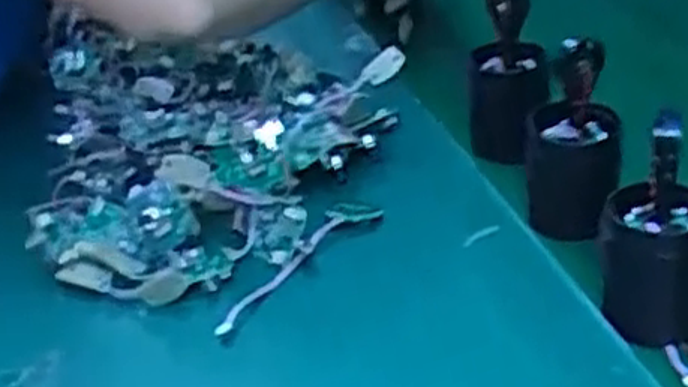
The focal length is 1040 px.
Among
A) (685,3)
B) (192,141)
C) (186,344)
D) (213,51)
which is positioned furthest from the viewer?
(685,3)

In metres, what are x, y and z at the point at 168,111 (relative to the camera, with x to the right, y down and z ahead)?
(-0.109, -0.051, 0.656)

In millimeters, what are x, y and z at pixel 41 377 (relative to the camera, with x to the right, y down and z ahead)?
(-149, 91, 519)

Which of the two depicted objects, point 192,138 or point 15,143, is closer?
point 192,138

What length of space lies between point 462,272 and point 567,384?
0.336ft

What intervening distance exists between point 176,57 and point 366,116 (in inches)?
5.15

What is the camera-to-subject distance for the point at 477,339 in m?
0.53

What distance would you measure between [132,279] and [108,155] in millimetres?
119

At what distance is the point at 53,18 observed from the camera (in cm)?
87.1

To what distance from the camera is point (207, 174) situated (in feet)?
1.94

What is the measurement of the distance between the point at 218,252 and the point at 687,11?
2.685 feet

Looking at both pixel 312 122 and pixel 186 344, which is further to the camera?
pixel 312 122

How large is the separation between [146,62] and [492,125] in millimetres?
237

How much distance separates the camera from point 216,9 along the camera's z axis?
635 mm

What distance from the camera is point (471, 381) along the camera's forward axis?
50.7 centimetres

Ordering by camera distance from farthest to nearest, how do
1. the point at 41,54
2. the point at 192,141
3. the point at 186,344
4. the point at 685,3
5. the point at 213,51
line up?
the point at 685,3 > the point at 41,54 > the point at 213,51 > the point at 192,141 > the point at 186,344

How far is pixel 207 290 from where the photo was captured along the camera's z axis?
1.867ft

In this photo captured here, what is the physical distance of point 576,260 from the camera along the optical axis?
61.1 centimetres

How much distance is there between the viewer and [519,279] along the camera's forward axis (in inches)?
22.38

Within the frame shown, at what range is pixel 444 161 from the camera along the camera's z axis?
655 millimetres

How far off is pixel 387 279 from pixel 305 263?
0.05 meters

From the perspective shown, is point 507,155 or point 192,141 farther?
point 507,155

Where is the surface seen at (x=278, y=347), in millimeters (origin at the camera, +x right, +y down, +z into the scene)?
(-33, 78, 528)
